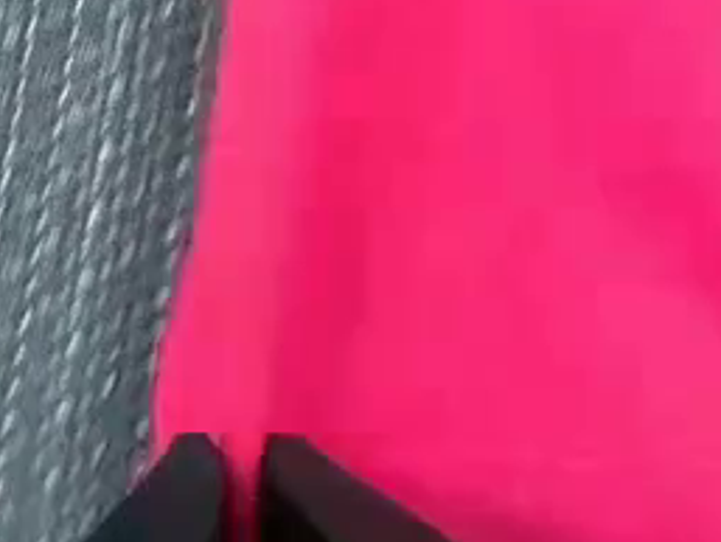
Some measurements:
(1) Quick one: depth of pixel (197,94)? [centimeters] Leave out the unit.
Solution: 15.6
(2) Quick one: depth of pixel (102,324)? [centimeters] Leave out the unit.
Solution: 14.5
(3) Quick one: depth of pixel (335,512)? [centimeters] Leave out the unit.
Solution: 8.4
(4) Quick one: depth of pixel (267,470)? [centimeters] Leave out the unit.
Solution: 9.6
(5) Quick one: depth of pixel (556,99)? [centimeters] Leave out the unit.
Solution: 16.3
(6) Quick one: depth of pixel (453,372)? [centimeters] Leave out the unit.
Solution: 14.6
